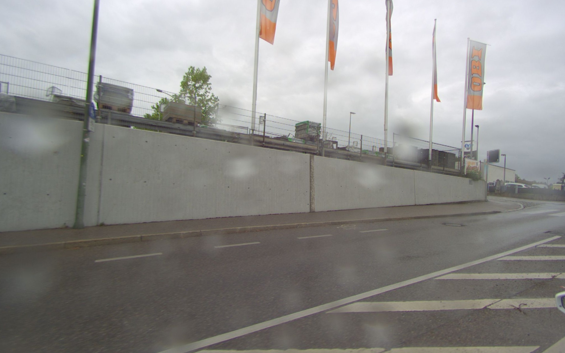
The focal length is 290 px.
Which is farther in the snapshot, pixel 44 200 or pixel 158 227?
pixel 158 227

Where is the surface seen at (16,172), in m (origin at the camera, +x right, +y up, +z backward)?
(-5.95, 0.08, -6.63)

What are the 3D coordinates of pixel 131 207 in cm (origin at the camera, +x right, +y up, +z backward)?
(-401, -79, -784)

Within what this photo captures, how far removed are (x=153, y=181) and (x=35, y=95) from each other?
350 centimetres

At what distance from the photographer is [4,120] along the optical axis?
21.6ft

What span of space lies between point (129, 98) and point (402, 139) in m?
13.3

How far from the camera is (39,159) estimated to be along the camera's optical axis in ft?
22.5

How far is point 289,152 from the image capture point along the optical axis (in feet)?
35.7

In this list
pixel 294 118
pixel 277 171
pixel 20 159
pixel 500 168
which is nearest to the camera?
pixel 20 159

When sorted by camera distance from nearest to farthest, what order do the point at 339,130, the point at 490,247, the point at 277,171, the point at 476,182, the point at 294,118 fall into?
the point at 490,247, the point at 277,171, the point at 294,118, the point at 339,130, the point at 476,182

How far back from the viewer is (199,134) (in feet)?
32.2

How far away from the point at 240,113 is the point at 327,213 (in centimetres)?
448

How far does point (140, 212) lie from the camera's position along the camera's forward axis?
793 cm

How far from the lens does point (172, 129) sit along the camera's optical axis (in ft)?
30.9

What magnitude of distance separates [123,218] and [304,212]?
5.88 metres

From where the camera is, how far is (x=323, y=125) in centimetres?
1243

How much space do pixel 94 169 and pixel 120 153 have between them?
2.39ft

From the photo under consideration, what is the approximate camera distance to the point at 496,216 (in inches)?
428

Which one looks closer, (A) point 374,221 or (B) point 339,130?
(A) point 374,221

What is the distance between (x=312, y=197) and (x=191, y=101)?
546cm

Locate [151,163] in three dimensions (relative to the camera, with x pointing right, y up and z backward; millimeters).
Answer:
(-3631, 343, -8186)

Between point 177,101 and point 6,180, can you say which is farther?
point 177,101

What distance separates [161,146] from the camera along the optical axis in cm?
838
